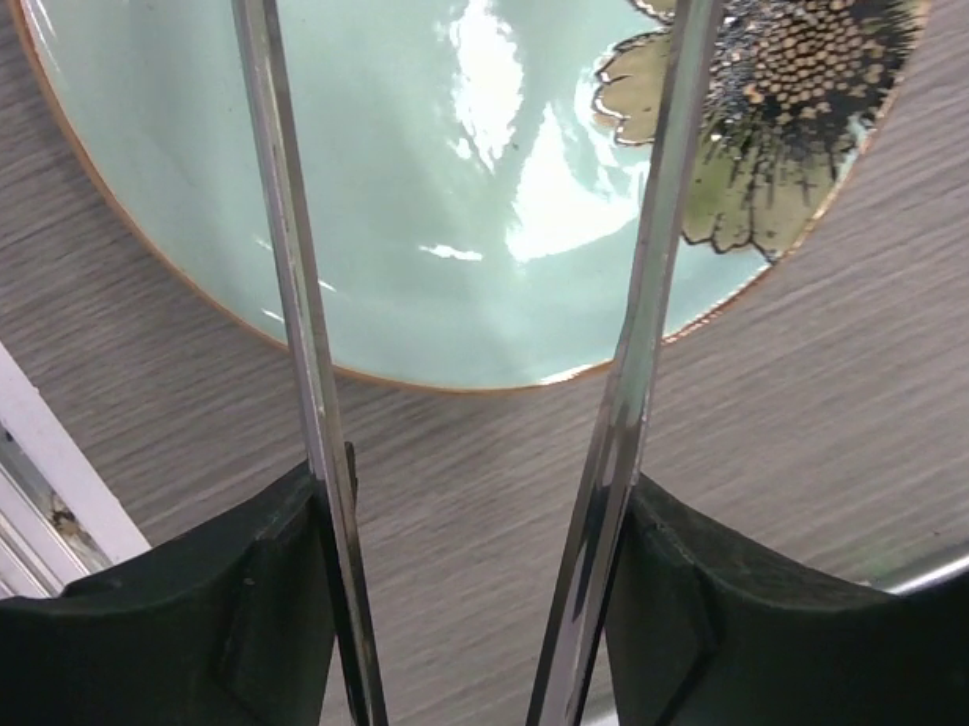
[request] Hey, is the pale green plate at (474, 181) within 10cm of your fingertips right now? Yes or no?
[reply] yes
